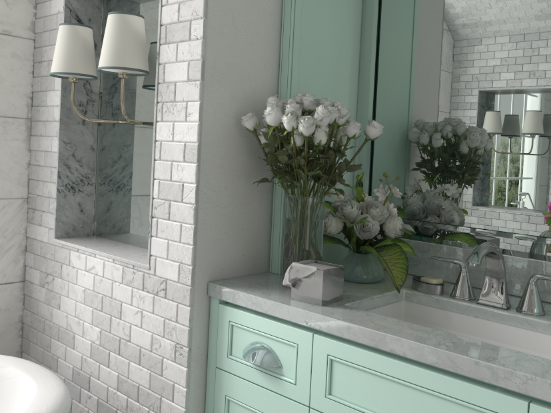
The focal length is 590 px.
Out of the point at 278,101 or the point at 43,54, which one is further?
the point at 43,54

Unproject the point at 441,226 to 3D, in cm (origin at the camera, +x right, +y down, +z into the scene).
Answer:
(61, 7, 218)

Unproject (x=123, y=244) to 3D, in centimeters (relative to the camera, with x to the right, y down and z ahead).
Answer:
(-64, 16, 250)

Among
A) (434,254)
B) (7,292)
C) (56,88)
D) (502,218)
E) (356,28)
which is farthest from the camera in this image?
(7,292)

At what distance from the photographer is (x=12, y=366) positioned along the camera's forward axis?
221 centimetres

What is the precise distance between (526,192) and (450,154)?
31 cm

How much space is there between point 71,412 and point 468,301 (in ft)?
5.46

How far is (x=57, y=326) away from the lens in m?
2.57

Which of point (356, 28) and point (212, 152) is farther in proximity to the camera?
point (356, 28)

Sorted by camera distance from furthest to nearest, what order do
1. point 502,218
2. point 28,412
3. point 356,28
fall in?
point 356,28 > point 502,218 > point 28,412

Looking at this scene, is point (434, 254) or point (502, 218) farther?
point (434, 254)

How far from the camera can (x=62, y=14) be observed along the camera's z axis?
98.2 inches

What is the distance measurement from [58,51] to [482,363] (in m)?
1.89

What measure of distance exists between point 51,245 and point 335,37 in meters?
1.50

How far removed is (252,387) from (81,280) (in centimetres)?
94

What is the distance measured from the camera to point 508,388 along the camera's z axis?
1310 millimetres

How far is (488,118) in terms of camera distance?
205 centimetres

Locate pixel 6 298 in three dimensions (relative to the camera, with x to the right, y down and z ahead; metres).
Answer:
(-1.22, 0.42, 2.74)

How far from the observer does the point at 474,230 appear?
2088 mm

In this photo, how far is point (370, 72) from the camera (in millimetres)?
2359

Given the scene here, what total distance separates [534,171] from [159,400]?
1.49 m

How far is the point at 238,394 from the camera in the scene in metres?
1.92

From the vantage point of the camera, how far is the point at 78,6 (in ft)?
8.27
